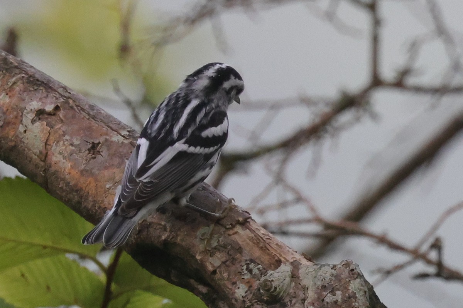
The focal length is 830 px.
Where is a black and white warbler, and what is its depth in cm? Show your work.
Pixel: (172, 151)
Edge pixels: (105, 245), (232, 68)
Span in the image = sqrt((232 - 105)^2 + (245 - 68)^2) = 218 px
True span: about 11.3 cm
Depth = focal length * true span / span in the image = 830 * 11.3 / 218 = 43.0 cm
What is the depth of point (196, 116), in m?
0.455
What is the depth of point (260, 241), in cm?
36.9
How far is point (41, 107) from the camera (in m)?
0.423
